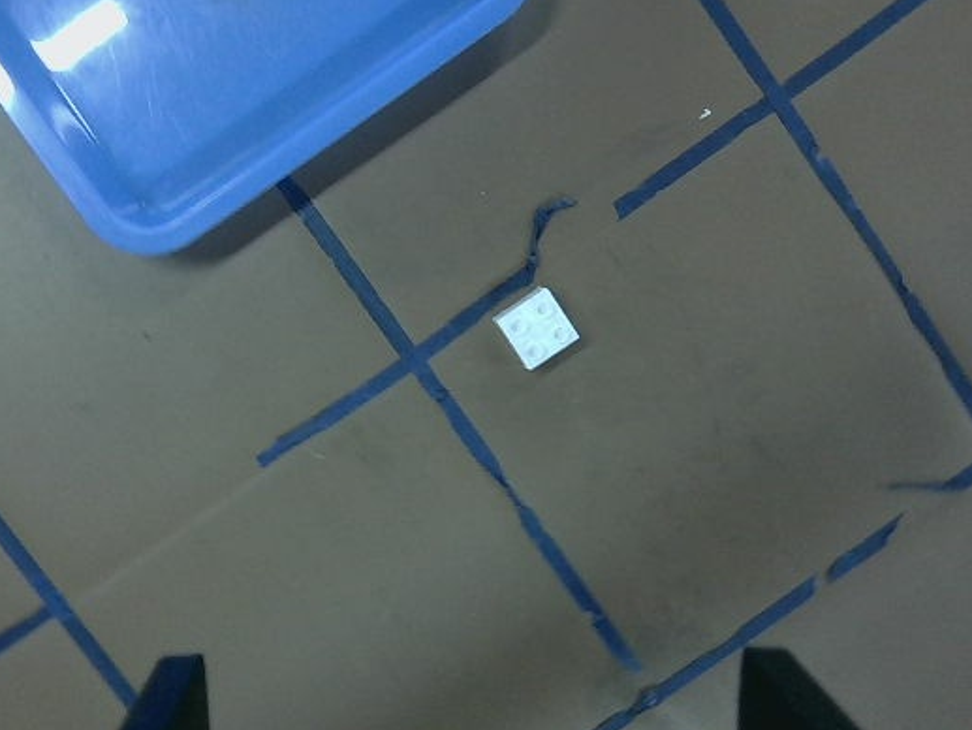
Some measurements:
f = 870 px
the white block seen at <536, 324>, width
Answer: 31 mm
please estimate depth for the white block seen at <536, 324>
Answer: 454 mm
